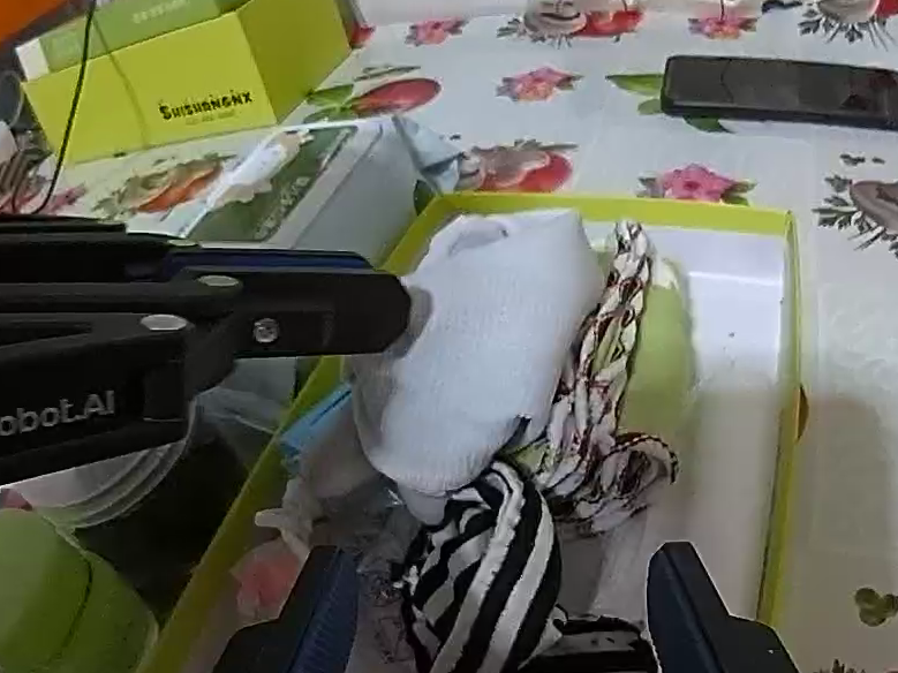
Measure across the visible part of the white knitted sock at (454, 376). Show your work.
Physical size ≈ 8.9 cm
Endpoints: (388, 477), (566, 209)
Size in the image = √((566 − 388)² + (477 − 209)²) = 322 px
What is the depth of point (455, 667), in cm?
15.7
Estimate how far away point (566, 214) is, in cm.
19.9
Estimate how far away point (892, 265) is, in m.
0.27
